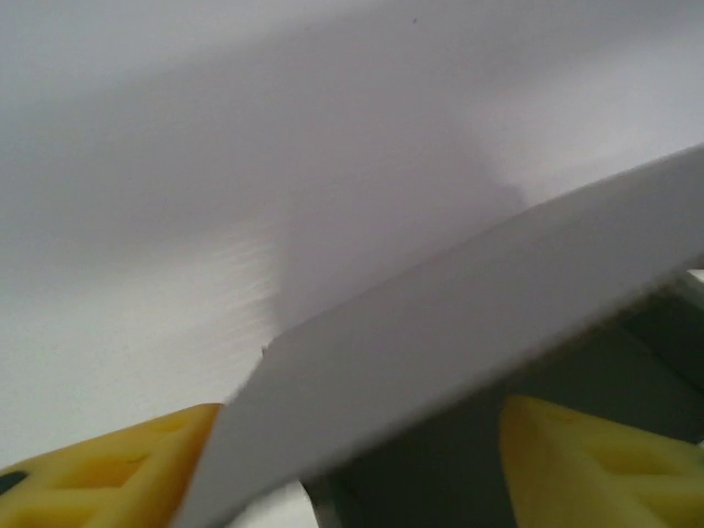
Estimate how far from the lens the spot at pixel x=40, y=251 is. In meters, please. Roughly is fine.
about 0.19 meters
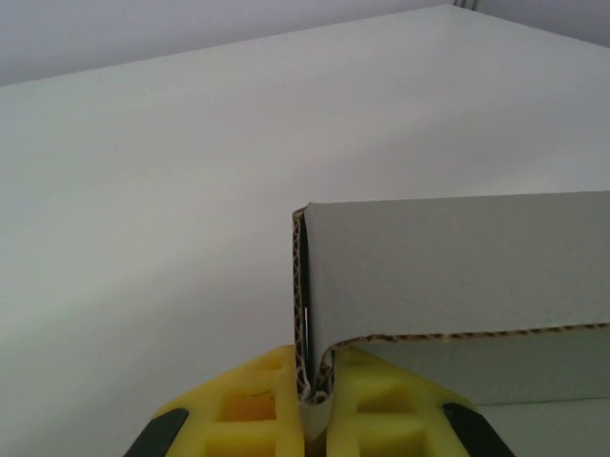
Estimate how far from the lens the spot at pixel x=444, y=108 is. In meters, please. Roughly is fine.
about 0.37 meters
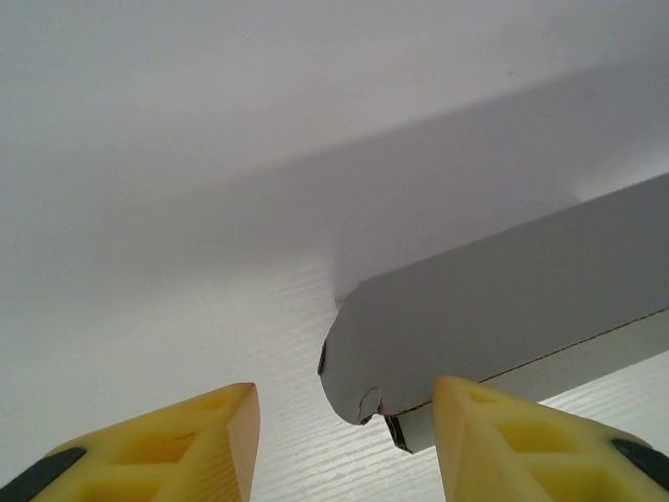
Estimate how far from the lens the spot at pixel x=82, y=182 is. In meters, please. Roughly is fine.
about 0.22 meters
